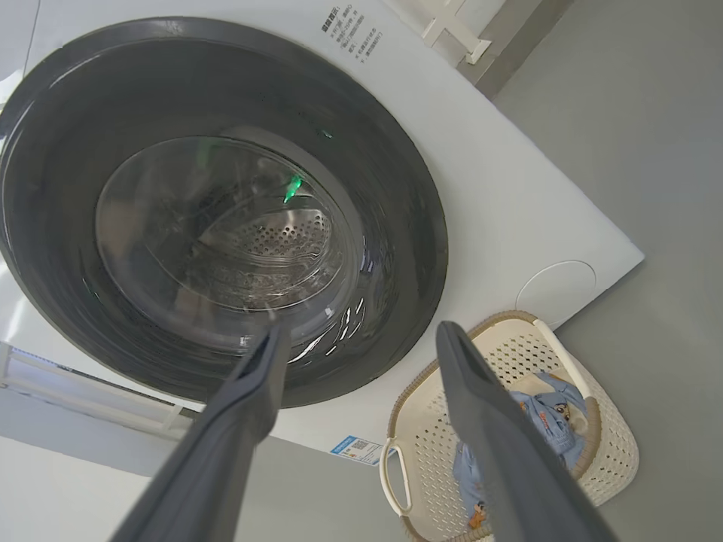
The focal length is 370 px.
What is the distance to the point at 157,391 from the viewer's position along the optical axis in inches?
19.21

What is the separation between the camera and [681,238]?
1.541ft

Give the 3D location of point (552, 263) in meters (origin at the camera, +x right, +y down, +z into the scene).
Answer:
(0.232, -0.010, 0.462)

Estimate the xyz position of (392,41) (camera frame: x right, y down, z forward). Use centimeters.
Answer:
(2.5, -18.9, 30.5)

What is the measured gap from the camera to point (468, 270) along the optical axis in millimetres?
454

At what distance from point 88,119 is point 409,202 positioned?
0.29 meters

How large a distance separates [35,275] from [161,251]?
123 mm

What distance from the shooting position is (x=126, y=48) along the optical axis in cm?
27.1

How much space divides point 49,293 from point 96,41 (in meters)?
0.26

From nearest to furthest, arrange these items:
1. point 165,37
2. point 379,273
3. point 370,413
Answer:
point 165,37
point 379,273
point 370,413

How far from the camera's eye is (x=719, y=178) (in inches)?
18.25

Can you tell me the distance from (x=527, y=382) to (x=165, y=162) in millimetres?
512

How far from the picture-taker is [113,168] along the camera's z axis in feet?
1.14

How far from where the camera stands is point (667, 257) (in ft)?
1.55

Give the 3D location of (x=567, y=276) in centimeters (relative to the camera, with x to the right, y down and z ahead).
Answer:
(25.8, 0.7, 47.7)

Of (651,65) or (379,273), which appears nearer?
(379,273)

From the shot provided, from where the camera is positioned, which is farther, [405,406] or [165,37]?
[405,406]

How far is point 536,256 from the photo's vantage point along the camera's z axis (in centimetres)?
45.3

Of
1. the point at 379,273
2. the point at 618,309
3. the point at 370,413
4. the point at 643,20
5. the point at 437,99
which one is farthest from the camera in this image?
the point at 643,20

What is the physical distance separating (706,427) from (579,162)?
0.46 m

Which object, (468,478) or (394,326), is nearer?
(394,326)

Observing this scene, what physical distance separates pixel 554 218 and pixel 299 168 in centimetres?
28.6

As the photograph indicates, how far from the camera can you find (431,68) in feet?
1.05
